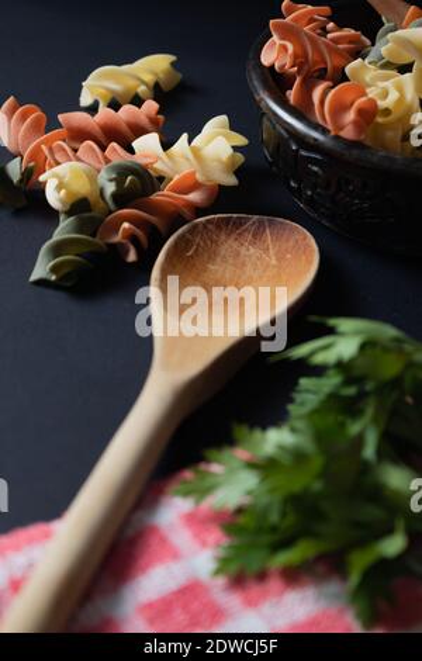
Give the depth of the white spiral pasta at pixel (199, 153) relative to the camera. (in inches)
19.1in.
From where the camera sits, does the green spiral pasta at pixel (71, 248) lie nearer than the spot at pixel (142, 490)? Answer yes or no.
No.
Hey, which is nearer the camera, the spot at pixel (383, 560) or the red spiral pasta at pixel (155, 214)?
The spot at pixel (383, 560).
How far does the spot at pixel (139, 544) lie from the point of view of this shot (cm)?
37.9cm.
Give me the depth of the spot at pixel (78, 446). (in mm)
406mm.
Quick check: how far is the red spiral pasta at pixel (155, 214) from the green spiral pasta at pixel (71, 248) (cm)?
3.0cm.
